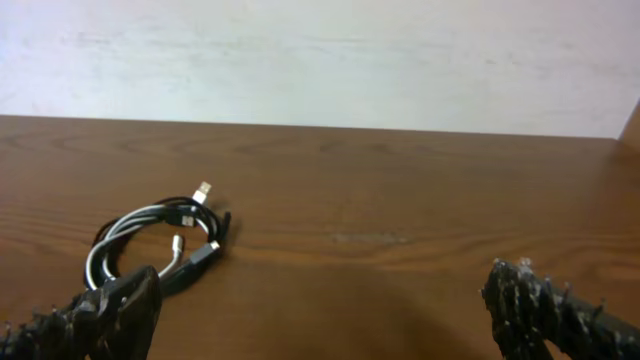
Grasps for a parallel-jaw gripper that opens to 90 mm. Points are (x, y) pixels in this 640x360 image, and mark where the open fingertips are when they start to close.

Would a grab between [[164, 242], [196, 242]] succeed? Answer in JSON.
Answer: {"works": true}

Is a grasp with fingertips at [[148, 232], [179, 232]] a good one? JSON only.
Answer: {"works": false, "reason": "misses"}

